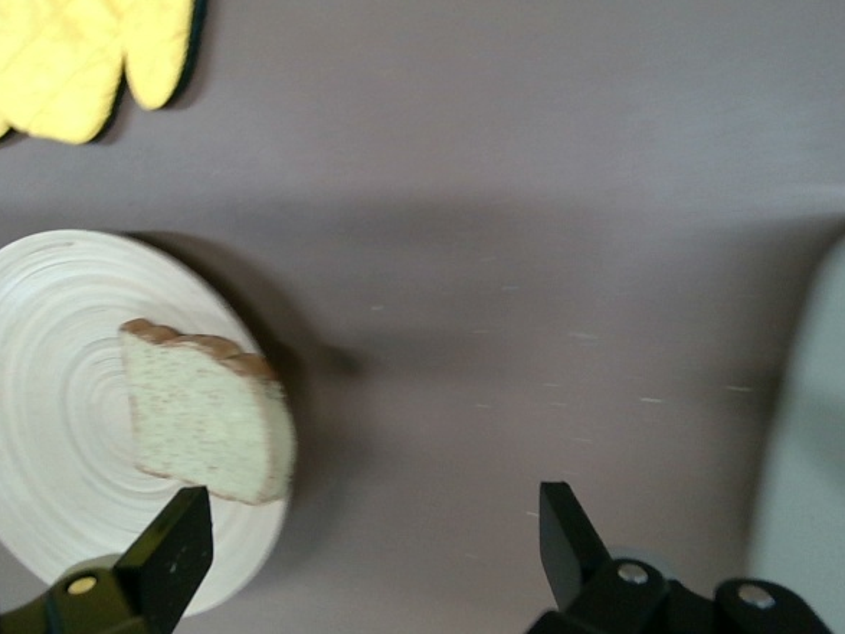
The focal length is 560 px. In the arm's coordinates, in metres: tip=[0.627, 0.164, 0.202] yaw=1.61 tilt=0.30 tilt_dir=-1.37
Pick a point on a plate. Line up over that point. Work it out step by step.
Plate: at (39, 407)
Where the gripper would land: (484, 332)
Offset right in the image ≈ -0.355 m
Offset up in the image ≈ -0.076 m
Image right, in the arm's axes = (cos(yaw), sin(yaw)) = (cos(1.61), sin(1.61)) = (-0.039, 0.999)
Image up, in the arm's axes = (-sin(yaw), cos(yaw)) = (-0.999, -0.039)
Move = offset right × image right + offset up × image up = -0.355 × (-0.039, 0.999) + (-0.076) × (-0.999, -0.039) = (0.090, -0.352) m
New position = tip + move = (0.627, 0.164) + (0.090, -0.352) = (0.717, -0.188) m
Distance to move = √(0.090² + (-0.352)²) = 0.363 m
Lined up before moving (within 0.02 m)? 0.363 ≥ 0.02, so no
